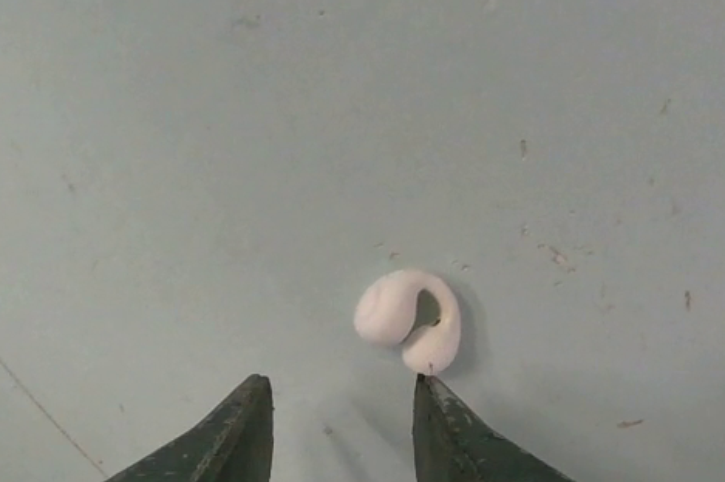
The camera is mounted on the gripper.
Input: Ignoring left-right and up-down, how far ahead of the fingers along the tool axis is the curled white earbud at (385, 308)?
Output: roughly 26 mm
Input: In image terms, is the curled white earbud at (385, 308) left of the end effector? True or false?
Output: false
